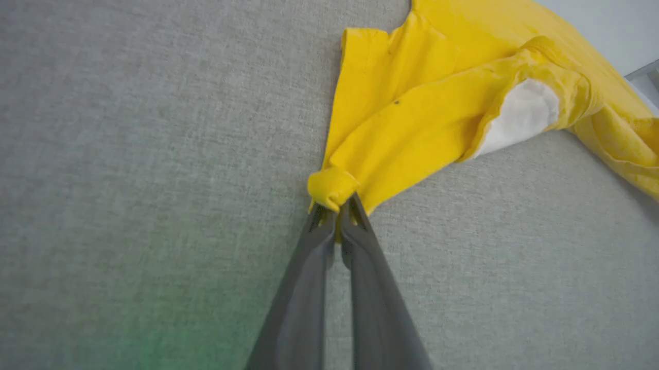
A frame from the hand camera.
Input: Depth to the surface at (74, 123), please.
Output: I'd say 8.4 cm.
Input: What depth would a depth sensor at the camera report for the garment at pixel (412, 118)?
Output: It's about 11.8 cm away.
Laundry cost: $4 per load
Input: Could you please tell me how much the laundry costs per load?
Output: The laundry costs $4 per load.
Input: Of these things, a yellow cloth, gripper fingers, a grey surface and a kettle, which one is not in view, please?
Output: Kettle
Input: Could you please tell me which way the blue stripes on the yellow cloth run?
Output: The yellow cloth has no blue stripes; it is plain yellow with a white patch showing.
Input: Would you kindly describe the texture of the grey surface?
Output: Fine, woven, fabric-like texture
